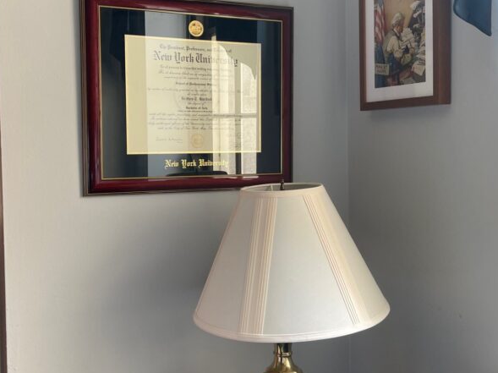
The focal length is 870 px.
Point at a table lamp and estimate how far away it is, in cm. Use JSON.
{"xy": [282, 309], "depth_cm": 165.8}
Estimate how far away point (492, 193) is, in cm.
173.0
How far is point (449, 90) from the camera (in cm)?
182.1
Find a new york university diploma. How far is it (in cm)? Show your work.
Position in the image: (192, 96)
Edge pixels: (127, 90), (259, 103)
Size in pixels = √((259 - 127)² + (103 - 90)²) = 133 px
Actual size ≈ 30.8 cm
Depth = focal length × actual size / size in pixels = 870 × 30.8 / 133 = 201.5 cm
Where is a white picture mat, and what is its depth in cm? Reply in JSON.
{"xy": [369, 28], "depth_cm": 204.4}
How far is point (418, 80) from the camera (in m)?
1.887
